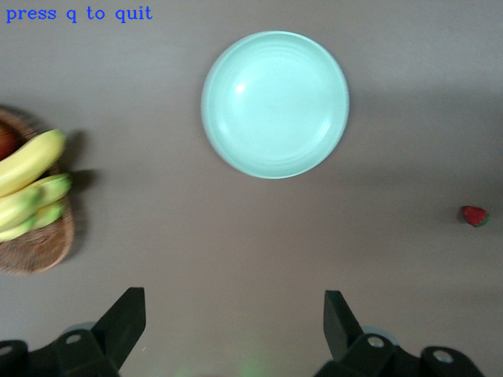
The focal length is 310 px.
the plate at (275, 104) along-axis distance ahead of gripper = 288 millimetres
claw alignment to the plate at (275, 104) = Right by 41 millimetres and up by 163 millimetres
